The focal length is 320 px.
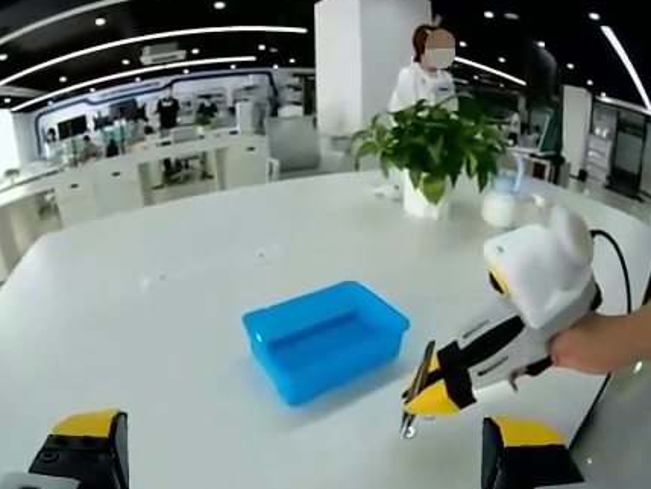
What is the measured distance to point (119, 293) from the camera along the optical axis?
1.624ft

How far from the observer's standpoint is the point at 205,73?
472.7 centimetres

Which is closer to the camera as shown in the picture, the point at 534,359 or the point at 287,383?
the point at 534,359

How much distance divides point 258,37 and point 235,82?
3.094 ft

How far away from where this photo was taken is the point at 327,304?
1.407 feet

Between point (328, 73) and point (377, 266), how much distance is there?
10.443 ft

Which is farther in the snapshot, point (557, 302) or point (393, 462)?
point (393, 462)

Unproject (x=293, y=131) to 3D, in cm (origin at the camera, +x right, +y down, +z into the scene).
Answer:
(-25.9, -95.6, 257.5)

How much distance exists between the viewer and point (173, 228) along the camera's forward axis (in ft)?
2.547

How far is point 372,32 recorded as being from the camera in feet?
8.437

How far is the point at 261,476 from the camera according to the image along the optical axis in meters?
0.231

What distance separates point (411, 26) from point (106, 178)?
3.172 meters

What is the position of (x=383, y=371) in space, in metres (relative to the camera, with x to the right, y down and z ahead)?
(0.070, 0.150, 0.356)

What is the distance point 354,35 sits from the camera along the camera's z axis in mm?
2617

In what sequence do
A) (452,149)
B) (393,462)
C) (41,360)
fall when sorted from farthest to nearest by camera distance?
(452,149) → (41,360) → (393,462)

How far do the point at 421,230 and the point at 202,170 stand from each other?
171.81 inches

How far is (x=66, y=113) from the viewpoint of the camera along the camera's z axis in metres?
3.914

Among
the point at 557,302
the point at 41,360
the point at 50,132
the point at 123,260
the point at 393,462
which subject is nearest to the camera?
the point at 557,302

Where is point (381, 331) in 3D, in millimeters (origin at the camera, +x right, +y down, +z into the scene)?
(75, 114, 407)

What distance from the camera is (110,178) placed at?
202.6 cm

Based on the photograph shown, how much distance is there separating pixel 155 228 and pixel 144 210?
214 millimetres

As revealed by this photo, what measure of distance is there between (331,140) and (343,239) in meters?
2.426

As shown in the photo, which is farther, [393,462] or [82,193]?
[82,193]
